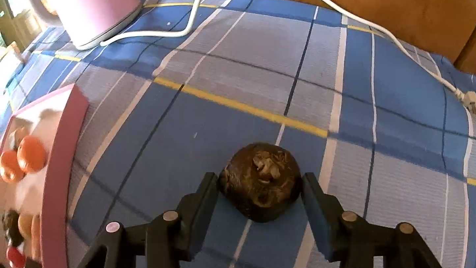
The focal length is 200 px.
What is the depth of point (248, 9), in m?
0.25
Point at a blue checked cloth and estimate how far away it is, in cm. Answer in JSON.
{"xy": [300, 77], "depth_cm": 18.4}
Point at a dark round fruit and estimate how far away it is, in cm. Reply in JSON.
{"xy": [260, 180], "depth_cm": 10.5}
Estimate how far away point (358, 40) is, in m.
0.20
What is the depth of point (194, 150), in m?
0.14
